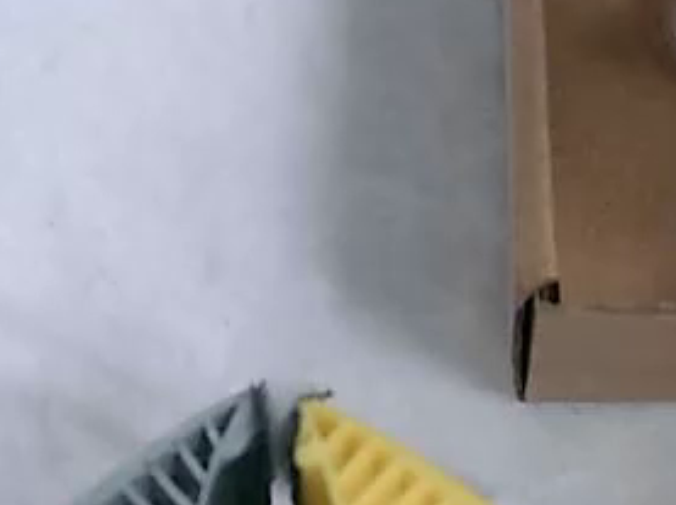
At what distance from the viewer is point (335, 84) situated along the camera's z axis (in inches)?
8.19

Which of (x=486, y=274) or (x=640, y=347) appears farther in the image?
(x=486, y=274)

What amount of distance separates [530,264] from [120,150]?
0.102 metres

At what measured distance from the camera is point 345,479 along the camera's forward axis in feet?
0.386

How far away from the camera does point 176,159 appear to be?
0.677 feet

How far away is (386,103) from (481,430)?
0.064 metres

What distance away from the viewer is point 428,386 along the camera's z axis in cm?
18.2

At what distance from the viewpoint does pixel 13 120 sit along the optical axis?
8.46 inches

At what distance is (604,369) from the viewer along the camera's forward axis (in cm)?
15.7

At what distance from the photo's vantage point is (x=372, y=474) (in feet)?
0.390

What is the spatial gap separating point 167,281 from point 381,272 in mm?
39

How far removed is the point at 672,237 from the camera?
0.611 ft

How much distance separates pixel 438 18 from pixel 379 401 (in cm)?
7.6

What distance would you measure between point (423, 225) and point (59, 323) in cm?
6.7

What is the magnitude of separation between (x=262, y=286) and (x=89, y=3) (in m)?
0.074

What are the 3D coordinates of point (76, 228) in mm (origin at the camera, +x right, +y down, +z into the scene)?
(-48, -5, 204)

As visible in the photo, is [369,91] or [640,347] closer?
[640,347]

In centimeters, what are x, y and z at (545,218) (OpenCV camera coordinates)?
(2.5, -0.4, 13.3)

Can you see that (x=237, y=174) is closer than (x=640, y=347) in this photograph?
No

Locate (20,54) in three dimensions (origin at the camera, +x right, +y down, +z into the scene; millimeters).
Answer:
(-64, -40, 221)

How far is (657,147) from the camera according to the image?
0.193 metres
